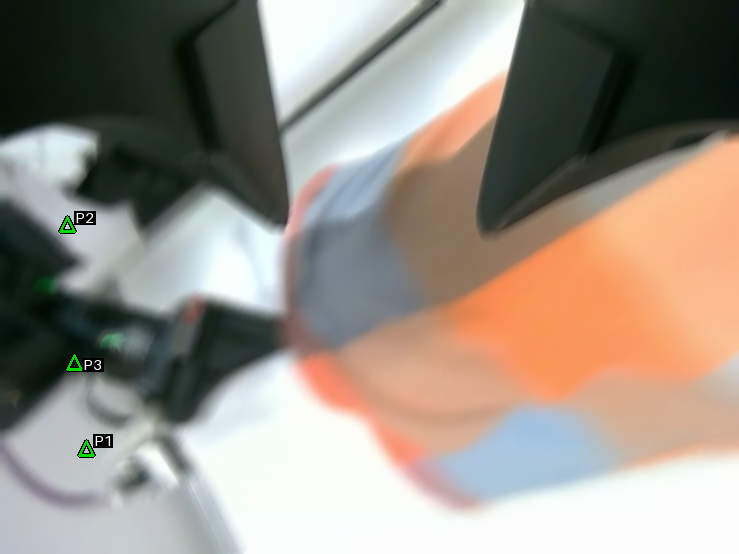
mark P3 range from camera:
12.5 in
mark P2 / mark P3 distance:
19.8 in
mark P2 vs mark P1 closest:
Mark P1
